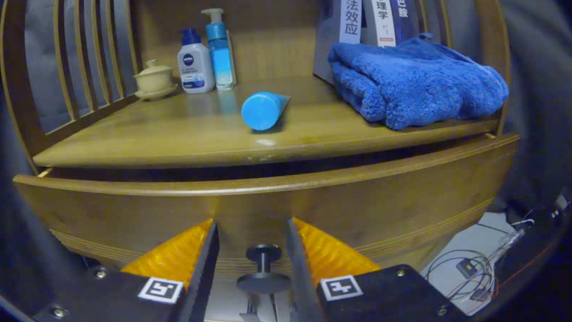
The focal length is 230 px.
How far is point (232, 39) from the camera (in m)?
0.460
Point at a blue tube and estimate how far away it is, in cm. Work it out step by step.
Position in the image: (263, 110)
Edges: (240, 106), (282, 116)
Apparent span = √((282 − 240)² + (116 − 106)²) = 43 px
Actual span ≈ 3.5 cm
Depth = focal length × actual span ÷ apparent span = 230 × 3.5 ÷ 43 = 18.7 cm
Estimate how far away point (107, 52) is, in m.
0.367
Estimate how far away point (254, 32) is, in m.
0.453
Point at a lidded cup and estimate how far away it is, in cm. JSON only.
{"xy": [155, 79], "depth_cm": 40.1}
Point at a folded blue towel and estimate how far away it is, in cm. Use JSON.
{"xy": [413, 84], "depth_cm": 14.8}
